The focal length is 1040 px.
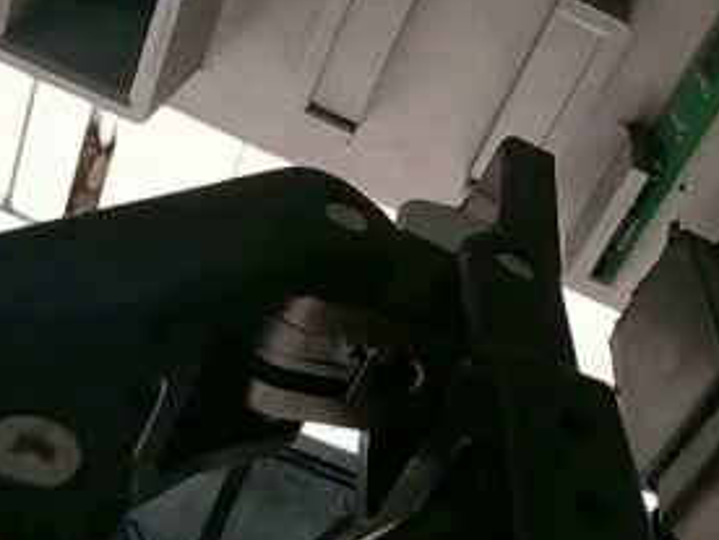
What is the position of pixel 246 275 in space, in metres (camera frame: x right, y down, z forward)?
(-0.010, 0.001, 0.101)

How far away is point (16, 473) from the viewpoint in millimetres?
73

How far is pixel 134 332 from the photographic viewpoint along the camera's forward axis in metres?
0.088

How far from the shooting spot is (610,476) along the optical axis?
8.6cm

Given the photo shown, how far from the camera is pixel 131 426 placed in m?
0.081

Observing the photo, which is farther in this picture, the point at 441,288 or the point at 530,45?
the point at 530,45

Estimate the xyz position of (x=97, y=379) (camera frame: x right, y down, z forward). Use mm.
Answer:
(-20, 8, 82)

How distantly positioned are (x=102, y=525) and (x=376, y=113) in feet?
0.652

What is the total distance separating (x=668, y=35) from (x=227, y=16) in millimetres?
106

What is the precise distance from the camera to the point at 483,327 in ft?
0.345

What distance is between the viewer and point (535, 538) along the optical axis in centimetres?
7.6

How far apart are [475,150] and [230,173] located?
69 millimetres

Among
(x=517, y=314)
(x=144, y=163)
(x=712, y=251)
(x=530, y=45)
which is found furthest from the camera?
(x=144, y=163)

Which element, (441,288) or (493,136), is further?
(493,136)

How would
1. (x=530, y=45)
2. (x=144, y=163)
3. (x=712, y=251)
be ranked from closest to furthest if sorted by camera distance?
(x=712, y=251)
(x=530, y=45)
(x=144, y=163)

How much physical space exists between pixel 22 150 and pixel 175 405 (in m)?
0.217

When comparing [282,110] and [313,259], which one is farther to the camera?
[282,110]

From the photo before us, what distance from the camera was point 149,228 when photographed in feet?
0.330

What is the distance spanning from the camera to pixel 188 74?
25.5cm

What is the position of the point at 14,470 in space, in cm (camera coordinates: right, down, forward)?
(-2.3, 1.3, 7.3)

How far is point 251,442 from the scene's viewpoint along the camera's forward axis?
4.19 inches

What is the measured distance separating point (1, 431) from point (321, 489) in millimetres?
1404

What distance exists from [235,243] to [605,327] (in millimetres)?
204
